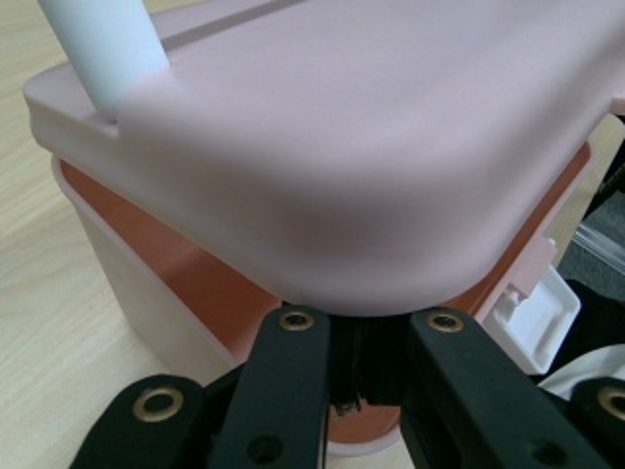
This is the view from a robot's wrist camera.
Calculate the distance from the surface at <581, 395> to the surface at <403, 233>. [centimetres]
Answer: Roughly 3.4 centimetres.
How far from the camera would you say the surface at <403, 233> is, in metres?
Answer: Depth: 0.072 metres.
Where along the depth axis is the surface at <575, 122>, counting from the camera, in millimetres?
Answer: It's about 113 millimetres away.
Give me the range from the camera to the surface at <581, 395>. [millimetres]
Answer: It's about 58 millimetres away.
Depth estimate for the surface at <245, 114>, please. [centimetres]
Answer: It's about 8.0 centimetres away.
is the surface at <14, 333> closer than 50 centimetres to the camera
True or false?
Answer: True.
